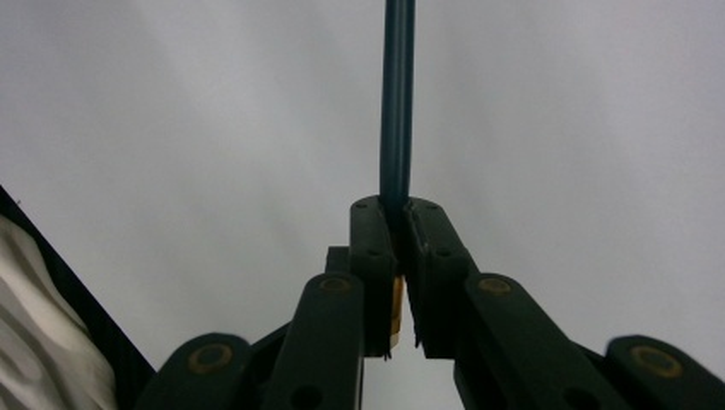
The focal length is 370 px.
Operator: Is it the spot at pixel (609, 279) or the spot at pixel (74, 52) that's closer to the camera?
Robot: The spot at pixel (74, 52) is closer to the camera.
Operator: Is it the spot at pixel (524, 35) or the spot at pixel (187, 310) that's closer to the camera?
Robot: The spot at pixel (524, 35) is closer to the camera.
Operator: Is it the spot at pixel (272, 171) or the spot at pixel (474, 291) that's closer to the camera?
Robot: The spot at pixel (474, 291) is closer to the camera.
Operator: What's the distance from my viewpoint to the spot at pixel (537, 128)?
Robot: I'd say 17.3 cm.
